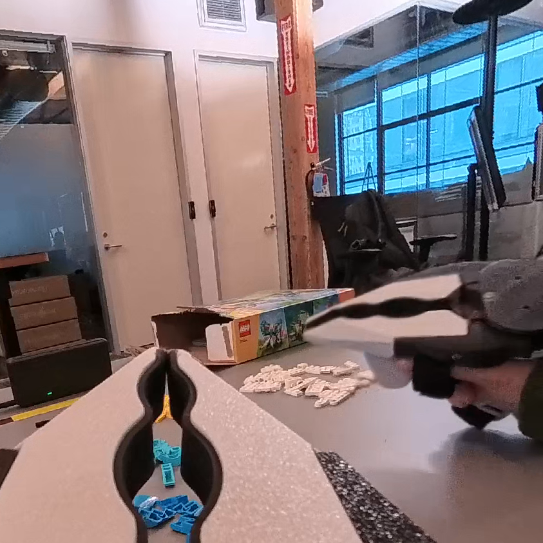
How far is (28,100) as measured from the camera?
13.245ft

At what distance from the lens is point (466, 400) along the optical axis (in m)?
0.381

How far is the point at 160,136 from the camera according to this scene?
4846mm

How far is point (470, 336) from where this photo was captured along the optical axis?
33.8cm

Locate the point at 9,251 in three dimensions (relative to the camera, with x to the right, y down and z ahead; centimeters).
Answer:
(-202.3, -15.1, 382.5)

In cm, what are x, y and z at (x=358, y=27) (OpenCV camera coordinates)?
(61.9, -196.4, 543.8)

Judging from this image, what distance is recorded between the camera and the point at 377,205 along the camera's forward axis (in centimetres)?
304.6

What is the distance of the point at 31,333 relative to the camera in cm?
385.6

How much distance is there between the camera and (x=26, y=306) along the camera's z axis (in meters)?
3.863

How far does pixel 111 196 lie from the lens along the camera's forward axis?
4.475 metres

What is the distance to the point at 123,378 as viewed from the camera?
11.1 cm
